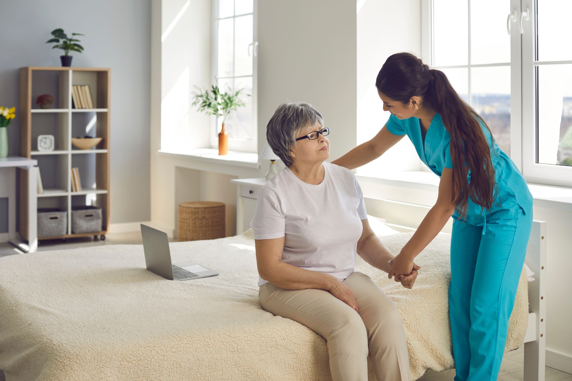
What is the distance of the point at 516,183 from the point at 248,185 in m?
2.12

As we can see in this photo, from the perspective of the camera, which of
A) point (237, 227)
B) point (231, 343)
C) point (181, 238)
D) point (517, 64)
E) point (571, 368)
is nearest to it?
point (231, 343)

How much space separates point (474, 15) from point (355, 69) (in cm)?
72

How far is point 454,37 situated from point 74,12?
356 centimetres

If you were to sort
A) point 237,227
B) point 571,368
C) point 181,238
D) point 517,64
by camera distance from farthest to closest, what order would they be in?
1. point 181,238
2. point 237,227
3. point 517,64
4. point 571,368

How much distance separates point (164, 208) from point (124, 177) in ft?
1.60

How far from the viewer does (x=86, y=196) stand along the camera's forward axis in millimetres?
5438

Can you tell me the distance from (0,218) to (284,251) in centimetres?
405

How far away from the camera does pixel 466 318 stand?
6.75 ft

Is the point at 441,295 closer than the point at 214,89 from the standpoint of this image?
Yes

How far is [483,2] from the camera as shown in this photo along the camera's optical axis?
10.5 ft

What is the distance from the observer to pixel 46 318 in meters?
1.79

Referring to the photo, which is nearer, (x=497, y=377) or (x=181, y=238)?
(x=497, y=377)

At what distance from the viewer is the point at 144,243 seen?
7.88ft

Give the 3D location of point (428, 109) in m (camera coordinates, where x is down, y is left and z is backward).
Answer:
(-0.27, -0.48, -1.95)

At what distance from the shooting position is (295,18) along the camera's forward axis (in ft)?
12.7

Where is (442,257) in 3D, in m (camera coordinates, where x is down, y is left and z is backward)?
(0.27, -0.63, -2.32)

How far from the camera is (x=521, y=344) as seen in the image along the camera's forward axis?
2211 millimetres

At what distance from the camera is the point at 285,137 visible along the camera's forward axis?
6.20 ft

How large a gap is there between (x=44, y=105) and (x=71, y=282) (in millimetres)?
3230

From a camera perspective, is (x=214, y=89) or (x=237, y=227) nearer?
(x=237, y=227)

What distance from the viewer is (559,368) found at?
8.32 feet

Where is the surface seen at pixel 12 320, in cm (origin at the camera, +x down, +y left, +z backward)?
(41, 87, -185)
